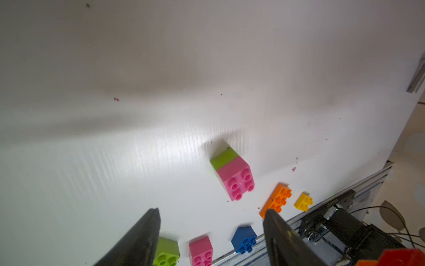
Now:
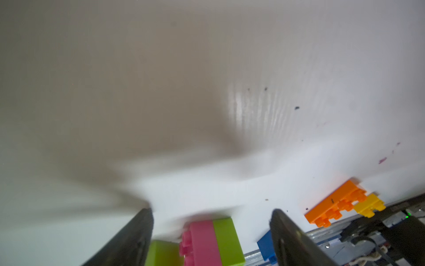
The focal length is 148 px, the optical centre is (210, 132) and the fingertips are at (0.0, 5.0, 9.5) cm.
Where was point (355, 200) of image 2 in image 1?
[287, 197]
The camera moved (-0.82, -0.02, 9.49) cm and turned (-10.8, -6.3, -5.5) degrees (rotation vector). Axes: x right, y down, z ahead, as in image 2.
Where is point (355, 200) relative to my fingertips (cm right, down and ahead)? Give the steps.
Match in image 1: (287, 197)
Lens distortion: small
Corrected for the turn = (287, 197) rotated by (10.8, 6.3, 5.5) degrees = (297, 176)
Parallax in x = 297 - 355 = -58 px
Pixels from centre = 297 - 210 = 87 px
Depth = (focal length · move right - pixels from centre · move ahead) / parallax = (148 · (-0.82) - 87 · 9.49) / (-58) = (-121.36 - 825.63) / (-58) = -946.99 / (-58) = 16.3 cm
Right of the camera ≈ 16.0 cm
Down from the camera ≈ 7.0 cm
Offset = (right, down, depth) - fingertips = (16.0, 7.0, 16.3) - (0.0, 5.0, 9.5) = (16.0, 2.0, 6.8) cm
Is that point where the fingertips would close? no
